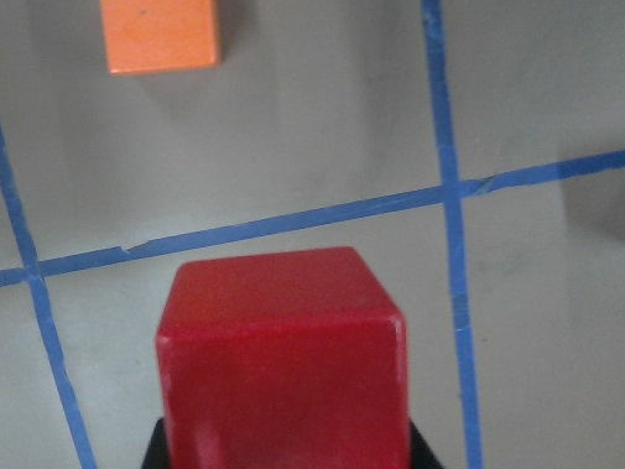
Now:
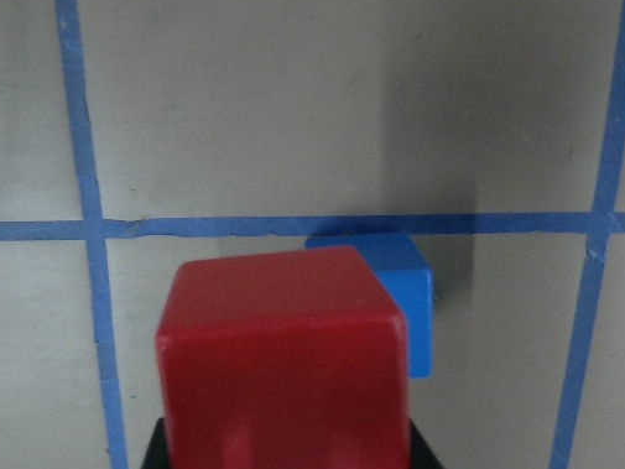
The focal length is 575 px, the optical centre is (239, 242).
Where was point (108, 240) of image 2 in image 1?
[463, 199]
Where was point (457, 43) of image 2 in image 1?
out of view
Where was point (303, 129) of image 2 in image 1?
out of view
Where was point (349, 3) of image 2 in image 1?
out of view
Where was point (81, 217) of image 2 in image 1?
[440, 182]
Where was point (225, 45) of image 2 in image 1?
[567, 12]
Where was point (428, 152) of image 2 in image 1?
out of view
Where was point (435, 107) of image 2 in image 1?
out of view
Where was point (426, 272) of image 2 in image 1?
out of view
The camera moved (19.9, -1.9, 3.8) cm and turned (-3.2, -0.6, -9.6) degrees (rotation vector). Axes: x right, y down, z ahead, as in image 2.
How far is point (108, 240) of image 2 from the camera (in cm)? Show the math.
In image 1: (463, 199)
Lens distortion: small
Without the rotation = (463, 199) rotated by (3.2, 0.6, 9.6) degrees = (478, 205)
Disparity in x = 478 - 108 = 370 px
Pixels from centre = 478 - 239 = 239 px
Depth = (focal length × move right - pixels from centre × move ahead) / disparity = (575 × 19.9 - 239 × 3.8) / 370 = (11442.5 - 908.2) / 370 = 10534.3 / 370 = 28.5 cm
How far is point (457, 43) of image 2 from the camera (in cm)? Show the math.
In image 1: out of view, so can't triangulate
Depth by eye ≈ 24.4 cm
